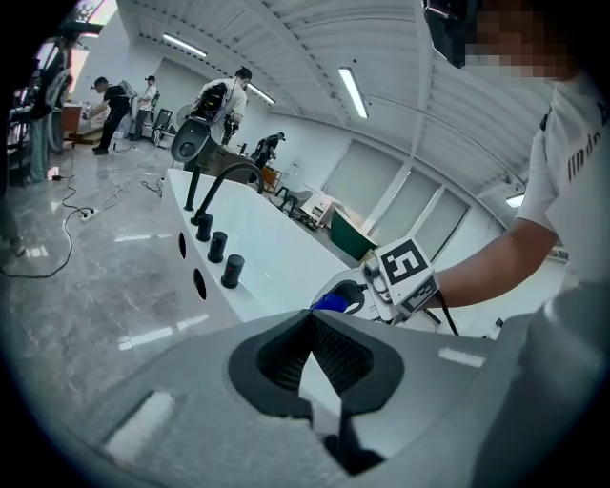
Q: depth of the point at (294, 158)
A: 175.3 in
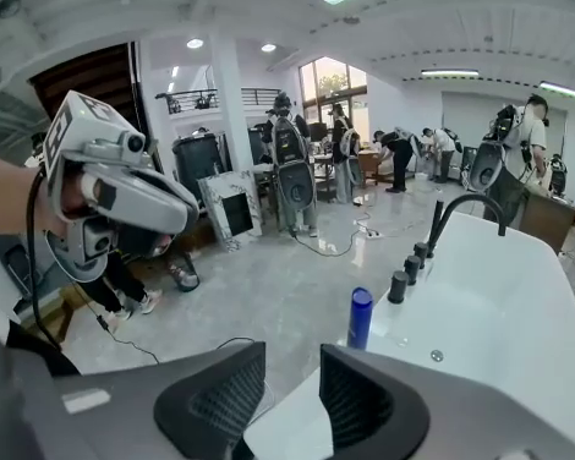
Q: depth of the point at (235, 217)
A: 79.1 in
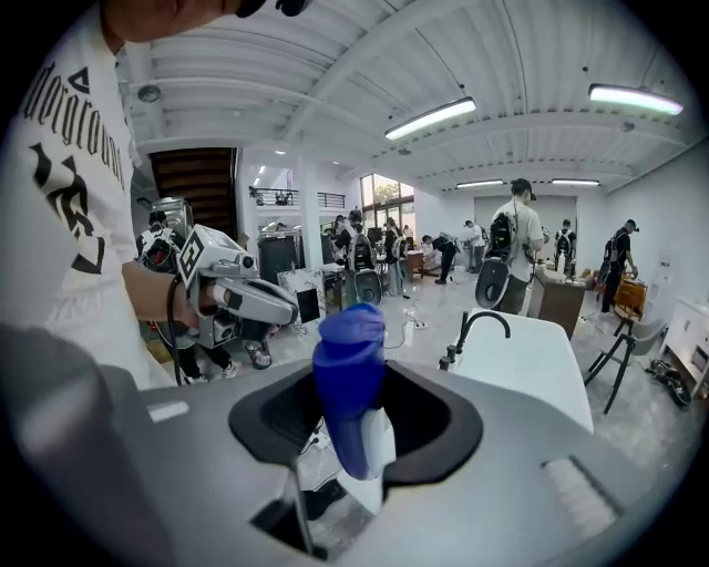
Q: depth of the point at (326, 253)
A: 119.2 in
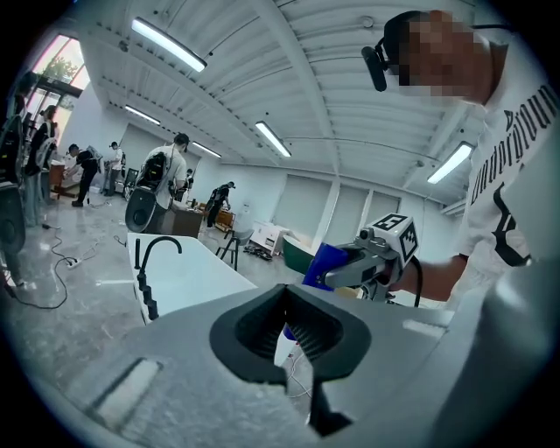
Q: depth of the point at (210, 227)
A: 168.1 in
